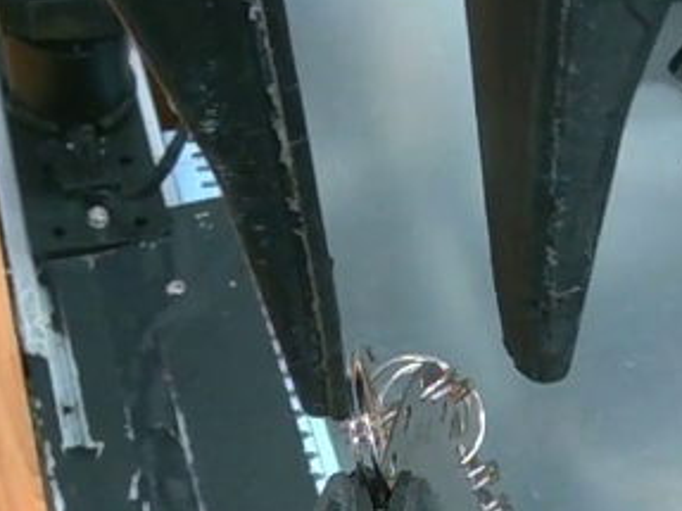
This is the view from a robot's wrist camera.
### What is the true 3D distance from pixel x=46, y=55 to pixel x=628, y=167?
33.8 cm

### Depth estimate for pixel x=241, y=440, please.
47.8 cm

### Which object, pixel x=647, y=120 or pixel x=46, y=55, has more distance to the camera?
pixel x=647, y=120

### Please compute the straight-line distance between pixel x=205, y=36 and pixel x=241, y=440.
40.2 cm

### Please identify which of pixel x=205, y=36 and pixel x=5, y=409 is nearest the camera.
pixel x=205, y=36

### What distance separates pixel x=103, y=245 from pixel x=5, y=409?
9.8 cm

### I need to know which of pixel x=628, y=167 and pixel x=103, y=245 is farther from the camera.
pixel x=628, y=167

